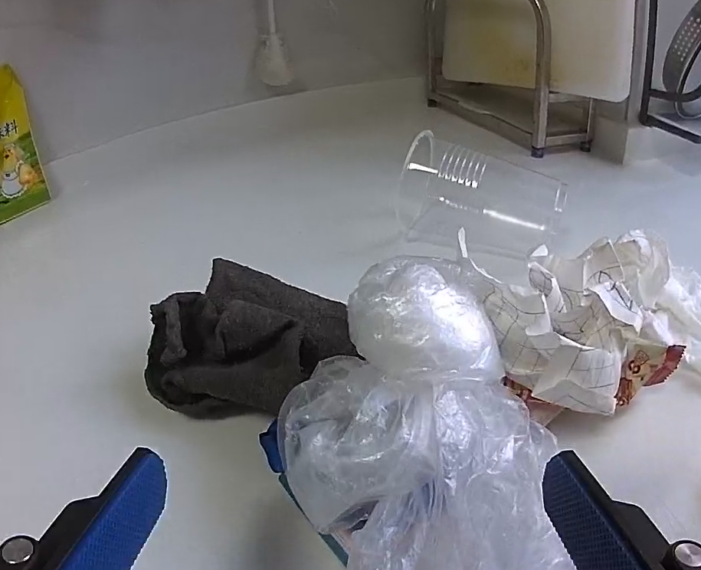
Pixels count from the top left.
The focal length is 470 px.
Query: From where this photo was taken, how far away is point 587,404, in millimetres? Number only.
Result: 137
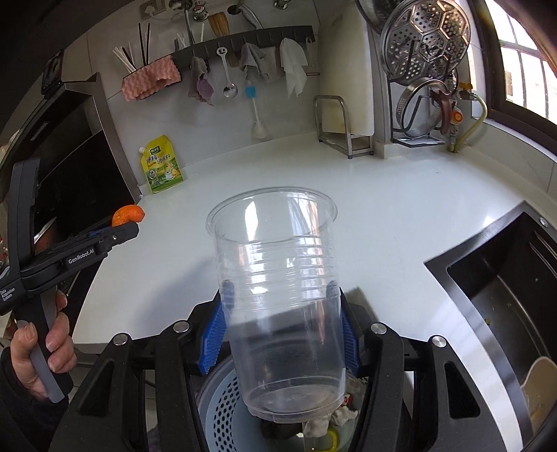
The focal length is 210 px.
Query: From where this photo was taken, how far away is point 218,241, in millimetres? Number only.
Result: 94
